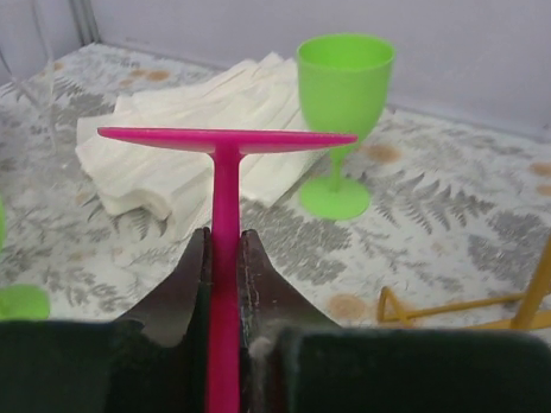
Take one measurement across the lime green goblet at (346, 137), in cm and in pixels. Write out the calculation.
Real size ~ 18.4 cm
Opposite edges: (346, 33), (346, 218)
Size in the image = 218 - 33 = 185 px
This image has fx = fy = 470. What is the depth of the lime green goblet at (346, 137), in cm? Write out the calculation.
Depth = focal length * real size / size in the image = 470 * 18.4 / 185 = 46.7 cm
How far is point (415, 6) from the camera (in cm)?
59.5
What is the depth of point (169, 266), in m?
0.443
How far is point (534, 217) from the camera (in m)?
0.462
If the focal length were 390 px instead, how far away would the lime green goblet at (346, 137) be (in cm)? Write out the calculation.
Depth = focal length * real size / size in the image = 390 * 18.4 / 185 = 38.8 cm
